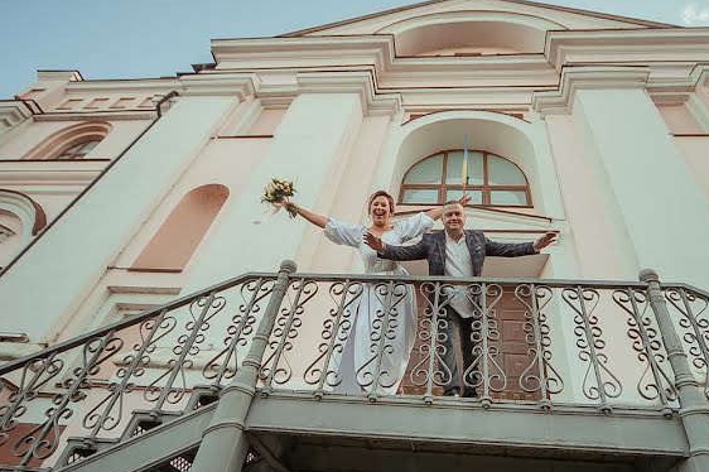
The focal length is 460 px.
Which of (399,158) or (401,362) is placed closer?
(401,362)

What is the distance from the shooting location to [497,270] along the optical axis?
7270 millimetres

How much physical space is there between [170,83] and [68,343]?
1196 centimetres

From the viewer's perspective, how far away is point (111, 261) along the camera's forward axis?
7.74 metres

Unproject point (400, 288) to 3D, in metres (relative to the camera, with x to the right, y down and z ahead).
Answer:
(0.44, 0.47, 4.15)

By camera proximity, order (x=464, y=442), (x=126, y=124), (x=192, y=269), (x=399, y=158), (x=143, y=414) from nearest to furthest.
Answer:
(x=464, y=442) → (x=143, y=414) → (x=192, y=269) → (x=399, y=158) → (x=126, y=124)

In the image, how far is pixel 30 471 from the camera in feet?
12.1

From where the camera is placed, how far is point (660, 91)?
30.6ft

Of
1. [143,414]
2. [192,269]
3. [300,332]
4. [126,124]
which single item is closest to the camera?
[143,414]

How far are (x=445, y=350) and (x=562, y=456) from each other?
1.19m

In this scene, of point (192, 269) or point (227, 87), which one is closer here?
point (192, 269)

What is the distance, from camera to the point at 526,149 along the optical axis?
29.9 feet

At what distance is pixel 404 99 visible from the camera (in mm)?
10632

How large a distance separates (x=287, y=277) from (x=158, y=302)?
3.84m

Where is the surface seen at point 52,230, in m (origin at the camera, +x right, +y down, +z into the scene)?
(-4.73, -0.09, 8.28)

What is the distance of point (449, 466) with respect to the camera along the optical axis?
3.62m

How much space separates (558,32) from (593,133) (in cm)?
406

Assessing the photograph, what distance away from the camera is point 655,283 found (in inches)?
138

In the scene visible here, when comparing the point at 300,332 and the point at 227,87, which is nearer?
the point at 300,332

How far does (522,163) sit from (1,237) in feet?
34.3

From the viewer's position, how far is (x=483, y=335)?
346cm

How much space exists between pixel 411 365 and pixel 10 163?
1027 centimetres

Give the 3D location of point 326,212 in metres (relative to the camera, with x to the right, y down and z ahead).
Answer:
(-0.41, -0.39, 7.96)
